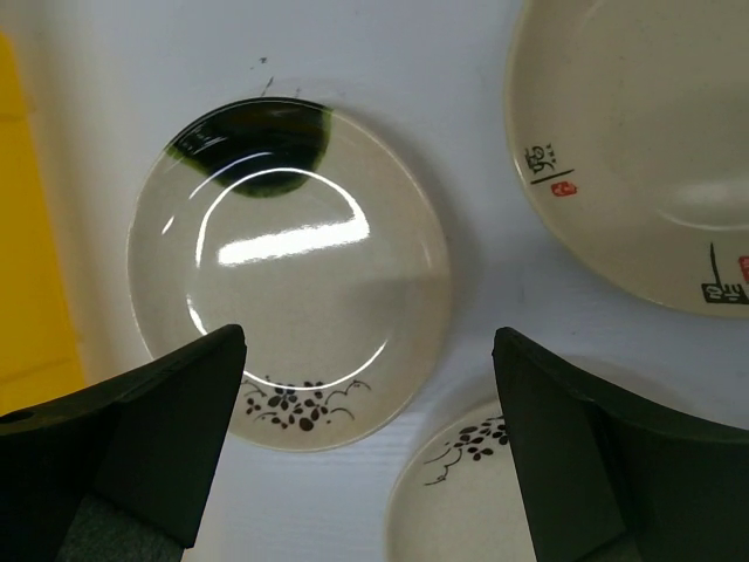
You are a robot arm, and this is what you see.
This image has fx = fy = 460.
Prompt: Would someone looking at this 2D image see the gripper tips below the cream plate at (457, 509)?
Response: no

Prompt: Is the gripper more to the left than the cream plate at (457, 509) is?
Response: yes

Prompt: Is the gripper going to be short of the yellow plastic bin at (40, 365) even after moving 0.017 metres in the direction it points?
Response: yes

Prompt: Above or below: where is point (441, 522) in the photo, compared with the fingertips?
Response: below

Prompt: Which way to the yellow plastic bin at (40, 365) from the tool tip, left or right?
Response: left

